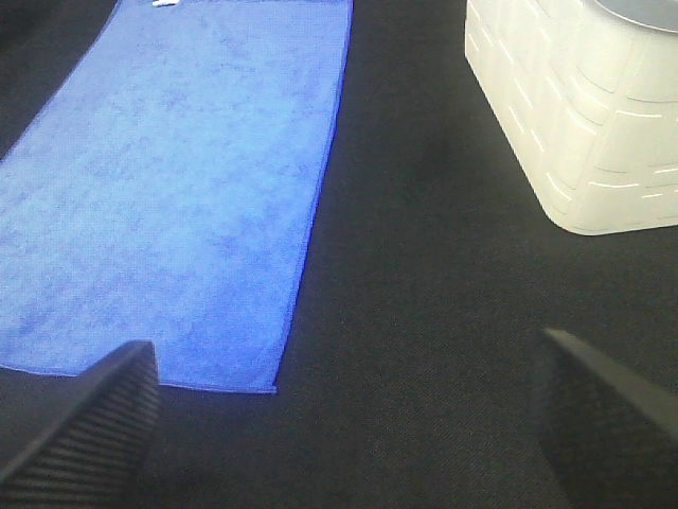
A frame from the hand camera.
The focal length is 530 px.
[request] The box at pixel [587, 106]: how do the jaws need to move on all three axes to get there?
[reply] 6.2 inches right, 1.1 inches up, 9.2 inches forward.
